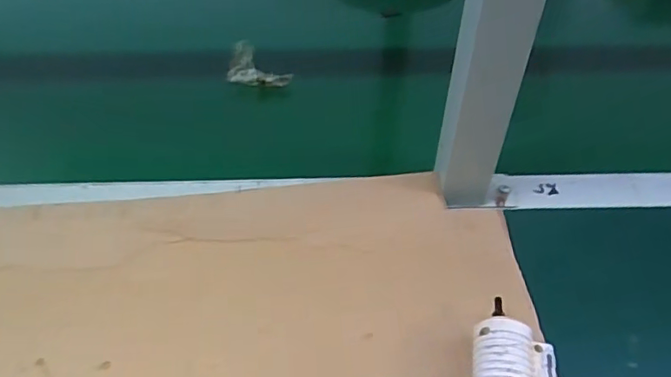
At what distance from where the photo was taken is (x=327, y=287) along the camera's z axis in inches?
15.68

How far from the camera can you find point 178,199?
0.450m

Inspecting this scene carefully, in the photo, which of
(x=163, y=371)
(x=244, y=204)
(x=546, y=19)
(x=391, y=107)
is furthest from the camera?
(x=546, y=19)

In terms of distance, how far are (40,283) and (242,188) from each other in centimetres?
16.8

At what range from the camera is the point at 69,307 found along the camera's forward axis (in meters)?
0.387

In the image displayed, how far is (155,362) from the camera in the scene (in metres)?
0.358

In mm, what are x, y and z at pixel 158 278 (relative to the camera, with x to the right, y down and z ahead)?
(-133, 68, 402)

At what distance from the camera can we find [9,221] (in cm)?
43.1

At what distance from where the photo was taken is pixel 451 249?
0.426m

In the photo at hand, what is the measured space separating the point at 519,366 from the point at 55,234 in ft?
1.171

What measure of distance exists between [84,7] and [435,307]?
66.2cm

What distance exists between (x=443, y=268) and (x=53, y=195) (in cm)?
34.5

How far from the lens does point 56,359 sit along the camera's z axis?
36.1 centimetres

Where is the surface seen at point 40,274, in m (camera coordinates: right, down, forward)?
(-0.223, 0.065, 0.404)

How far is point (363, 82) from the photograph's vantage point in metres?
0.932

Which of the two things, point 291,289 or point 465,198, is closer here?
point 291,289

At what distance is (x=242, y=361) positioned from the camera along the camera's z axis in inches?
14.17

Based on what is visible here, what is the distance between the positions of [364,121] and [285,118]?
0.142 metres

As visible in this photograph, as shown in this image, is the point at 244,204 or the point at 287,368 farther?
the point at 244,204

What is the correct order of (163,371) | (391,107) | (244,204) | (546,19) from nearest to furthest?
(163,371), (244,204), (391,107), (546,19)

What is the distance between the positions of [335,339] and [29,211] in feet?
0.896

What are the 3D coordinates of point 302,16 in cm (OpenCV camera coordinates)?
(-5.3, -27.9, 86.5)

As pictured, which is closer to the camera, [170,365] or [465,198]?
[170,365]
